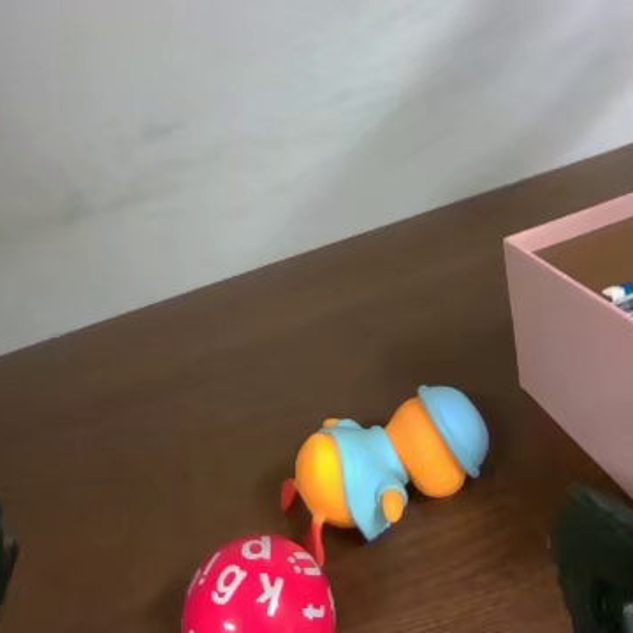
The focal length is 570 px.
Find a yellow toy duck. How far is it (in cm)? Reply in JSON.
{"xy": [361, 463], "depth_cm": 28.7}
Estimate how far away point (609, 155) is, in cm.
61.9
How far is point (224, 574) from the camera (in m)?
0.225
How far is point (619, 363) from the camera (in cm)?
23.8
